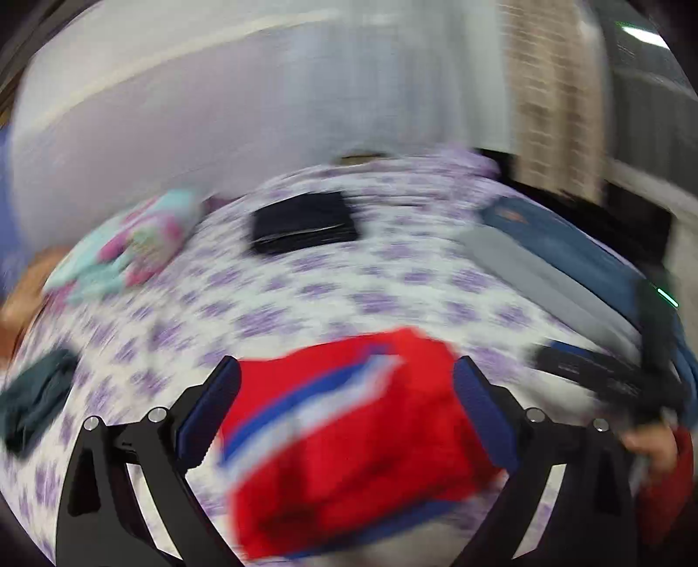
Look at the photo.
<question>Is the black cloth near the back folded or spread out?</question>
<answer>Folded</answer>
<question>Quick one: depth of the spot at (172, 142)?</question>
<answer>64 centimeters</answer>
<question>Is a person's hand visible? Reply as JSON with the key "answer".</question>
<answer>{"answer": "yes"}</answer>
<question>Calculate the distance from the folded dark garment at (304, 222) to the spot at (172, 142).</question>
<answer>58 centimeters</answer>
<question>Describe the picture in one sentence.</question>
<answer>A blurry view past two black gripper fingers shows a red garment with blue and white stripes on a purple-and-white floral bed, with other clothes around it and part of another gripper at the right.</answer>
